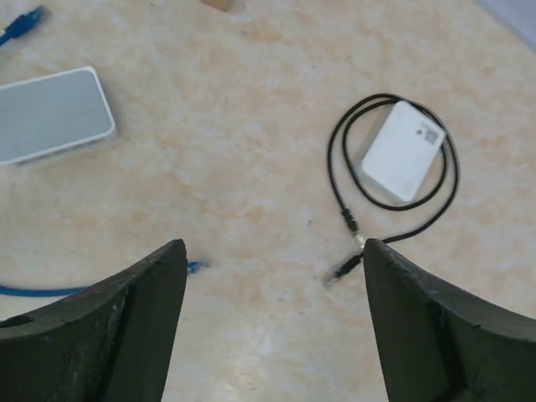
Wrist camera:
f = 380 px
[request] To hide the white adapter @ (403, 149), which half of the photo should you cover, the right or left?
(a) left (b) right
[reply] b
[request] Would you need to add to the white adapter's x-coordinate to reach the centre's x?
(a) yes (b) no
[reply] b
